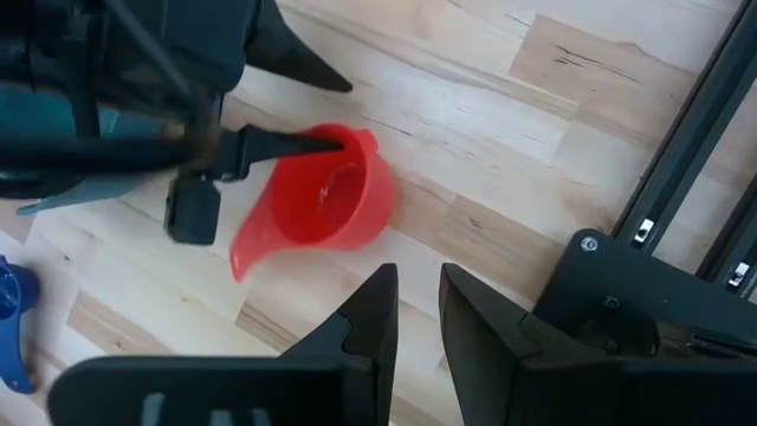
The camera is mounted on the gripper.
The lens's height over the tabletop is 0.286 m.
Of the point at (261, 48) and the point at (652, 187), the point at (652, 187) is lower.
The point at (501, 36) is 0.000 m above the tabletop.
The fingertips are 0.177 m off the tabletop.
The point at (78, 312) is 0.000 m above the tabletop.
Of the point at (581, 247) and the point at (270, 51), the point at (581, 247) is lower.
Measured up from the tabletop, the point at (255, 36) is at 0.083 m.
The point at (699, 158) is 0.019 m above the tabletop.
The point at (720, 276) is 0.026 m above the tabletop.
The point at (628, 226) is 0.019 m above the tabletop.
